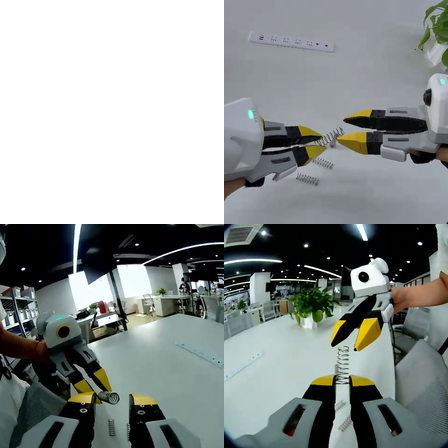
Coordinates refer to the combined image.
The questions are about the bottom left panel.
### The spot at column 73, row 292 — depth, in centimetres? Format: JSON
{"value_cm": 380.2}

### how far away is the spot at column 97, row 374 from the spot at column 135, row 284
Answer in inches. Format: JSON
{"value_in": 199.9}

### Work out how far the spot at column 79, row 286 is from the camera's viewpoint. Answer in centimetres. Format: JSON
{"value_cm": 380.2}

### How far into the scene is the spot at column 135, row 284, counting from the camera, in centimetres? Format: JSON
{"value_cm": 449.2}

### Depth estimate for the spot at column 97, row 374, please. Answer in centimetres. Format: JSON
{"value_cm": 17.3}

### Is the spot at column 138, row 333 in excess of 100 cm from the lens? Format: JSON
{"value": false}

